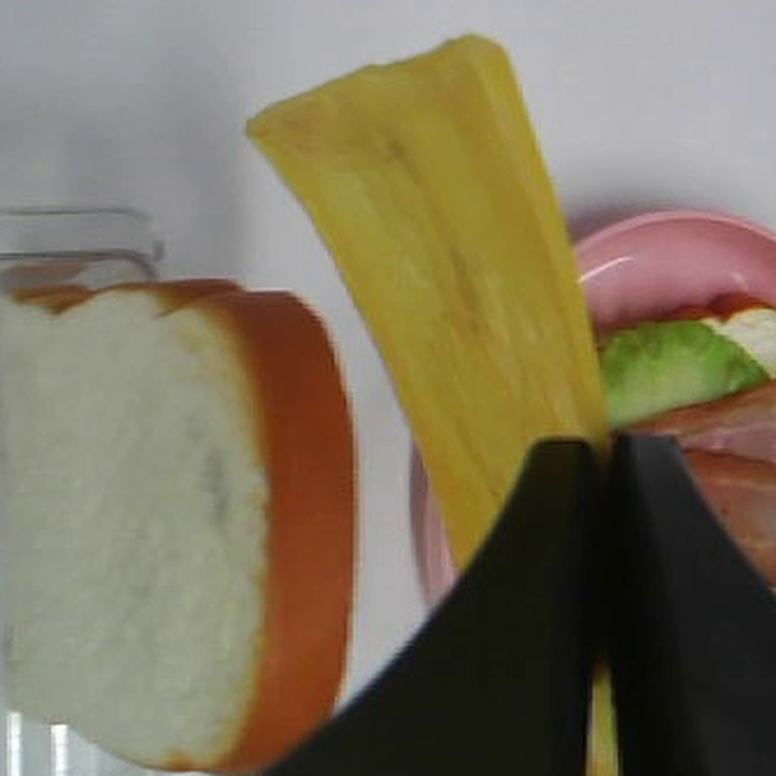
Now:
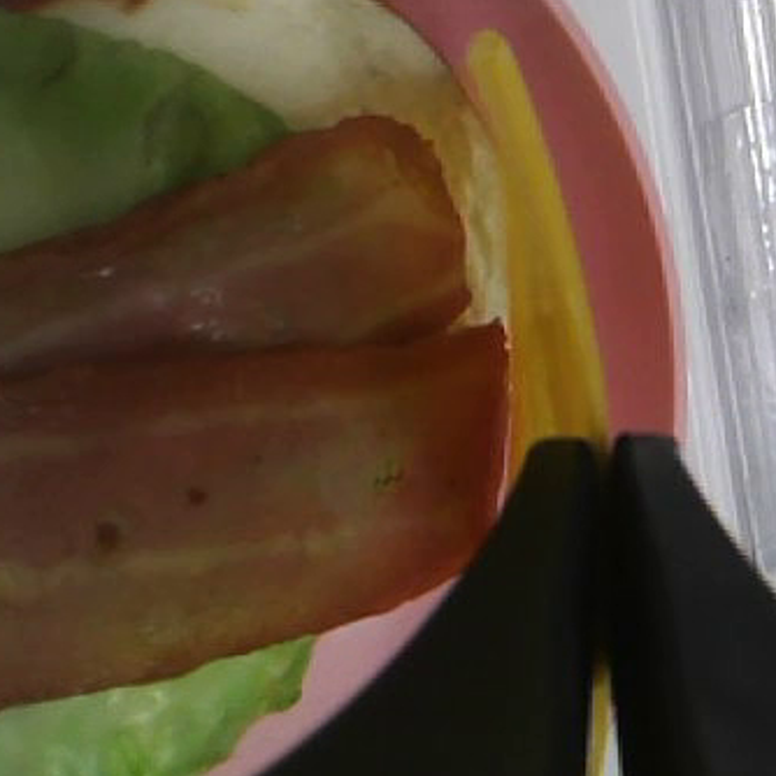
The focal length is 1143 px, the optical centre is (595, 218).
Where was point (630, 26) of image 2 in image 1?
out of view
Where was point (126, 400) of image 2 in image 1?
[714, 468]
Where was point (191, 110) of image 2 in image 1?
[740, 364]
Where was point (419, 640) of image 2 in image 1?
on the gripper
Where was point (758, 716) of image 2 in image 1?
on the gripper
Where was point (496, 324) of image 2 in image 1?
out of view
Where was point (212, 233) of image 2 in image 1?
[745, 411]
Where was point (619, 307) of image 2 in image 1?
out of view
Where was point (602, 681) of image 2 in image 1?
on the gripper
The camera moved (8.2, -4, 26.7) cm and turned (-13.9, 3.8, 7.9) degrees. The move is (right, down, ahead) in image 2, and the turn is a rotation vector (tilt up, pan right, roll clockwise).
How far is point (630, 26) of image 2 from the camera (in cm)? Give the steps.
In image 1: out of view, so can't triangulate
Depth ≈ 24.8 cm
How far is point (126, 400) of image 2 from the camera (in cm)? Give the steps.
In image 1: (714, 468)
Lens distortion: small
With the camera's turn undone = (714, 468) rotated by (13.9, -3.8, -7.9) degrees = (649, 174)
Shift in x = 649 - 126 = 523 px
Pixels from centre = 649 - 595 = 54 px
Depth = (focal length × move right - pixels from centre × move ahead) / shift = (1143 × 8.2 - 54 × 26.7) / 523 = (9372.6 - 1441.8) / 523 = 7930.8 / 523 = 15.2 cm
